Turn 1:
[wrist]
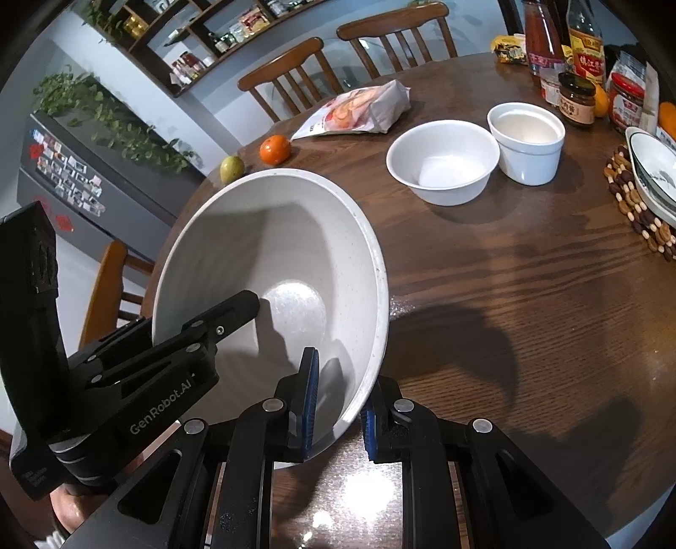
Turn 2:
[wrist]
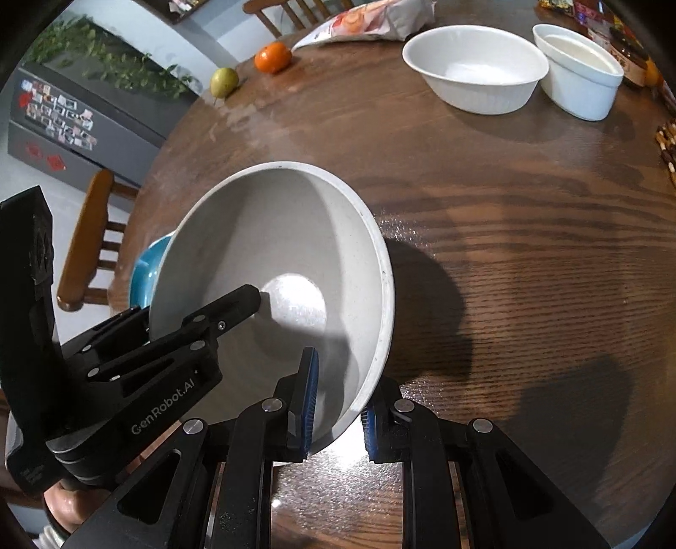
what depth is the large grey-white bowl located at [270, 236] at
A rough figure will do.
Estimated at 15 centimeters.

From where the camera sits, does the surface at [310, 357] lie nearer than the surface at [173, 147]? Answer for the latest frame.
Yep

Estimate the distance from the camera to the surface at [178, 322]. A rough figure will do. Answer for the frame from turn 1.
The depth is 15 centimeters.

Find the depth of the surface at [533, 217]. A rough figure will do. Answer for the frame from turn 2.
Roughly 12 centimeters.

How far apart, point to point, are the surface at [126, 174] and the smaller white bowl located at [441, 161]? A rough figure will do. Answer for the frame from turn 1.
It comes to 139 centimeters.

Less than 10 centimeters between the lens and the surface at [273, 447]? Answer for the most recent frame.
Yep

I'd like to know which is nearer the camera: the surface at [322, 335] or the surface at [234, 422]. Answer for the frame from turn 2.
I'd say the surface at [234, 422].

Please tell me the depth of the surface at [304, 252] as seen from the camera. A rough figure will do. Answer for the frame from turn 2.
The camera is 15 centimeters from the surface at [304, 252].

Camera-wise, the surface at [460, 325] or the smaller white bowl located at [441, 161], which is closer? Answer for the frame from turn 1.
The surface at [460, 325] is closest.

